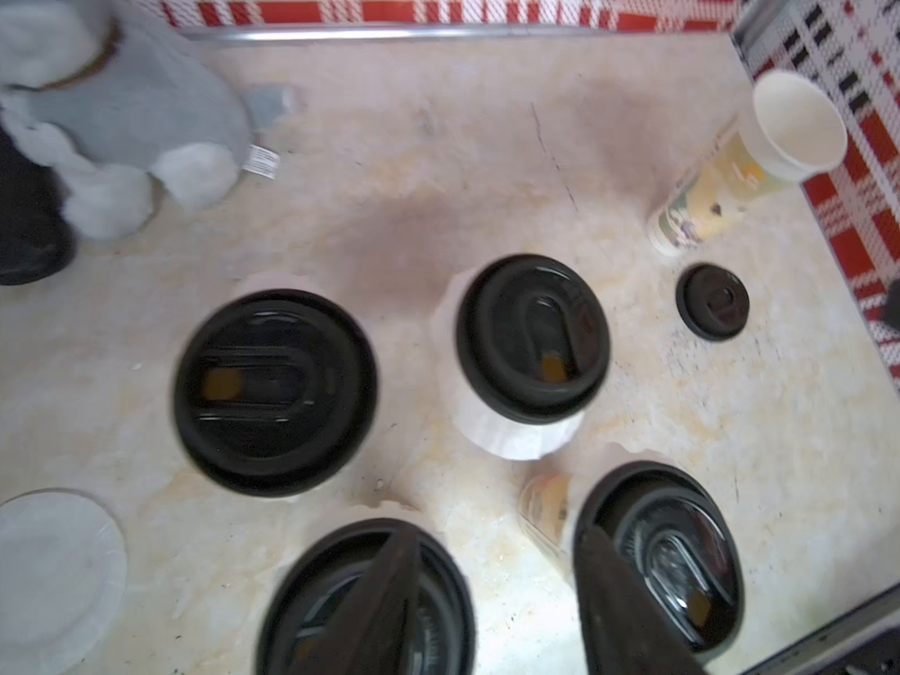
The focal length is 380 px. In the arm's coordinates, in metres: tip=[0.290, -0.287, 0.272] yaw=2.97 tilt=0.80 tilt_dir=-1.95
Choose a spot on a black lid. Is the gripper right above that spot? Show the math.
Black lid: at (531, 331)
Going straight down, the gripper lands at: (434, 488)
Error right in the image: about 0.035 m
Error up in the image: about 0.079 m
Image right, in the arm's axes = (cos(yaw), sin(yaw)) = (cos(2.97), sin(2.97)) = (-0.985, 0.171)
Image up, in the arm's axes = (-sin(yaw), cos(yaw)) = (-0.171, -0.985)
Move = error right * image right + error up * image up = 0.035 * (-0.985, 0.171) + 0.079 * (-0.171, -0.985) = (-0.048, -0.072) m
Target = tip + move = (0.290, -0.287) + (-0.048, -0.072) = (0.242, -0.359) m
Distance to move = sqrt((-0.048)^2 + (-0.072)^2) = 0.087 m
Lined up (within 0.02 m)? 0.087 >= 0.02, so no
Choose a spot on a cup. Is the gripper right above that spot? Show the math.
Cup: at (782, 142)
Going straight down, the gripper lands at: (434, 488)
Error right in the image: about 0.268 m
Error up in the image: about 0.258 m
Image right, in the arm's axes = (cos(yaw), sin(yaw)) = (cos(2.97), sin(2.97)) = (-0.985, 0.171)
Image up, in the arm's axes = (-sin(yaw), cos(yaw)) = (-0.171, -0.985)
Move = error right * image right + error up * image up = 0.268 * (-0.985, 0.171) + 0.258 * (-0.171, -0.985) = (-0.308, -0.208) m
Target = tip + move = (0.290, -0.287) + (-0.308, -0.208) = (-0.018, -0.495) m
Distance to move = sqrt((-0.308)^2 + (-0.208)^2) = 0.372 m
Lined up (within 0.02 m)? 0.372 >= 0.02, so no
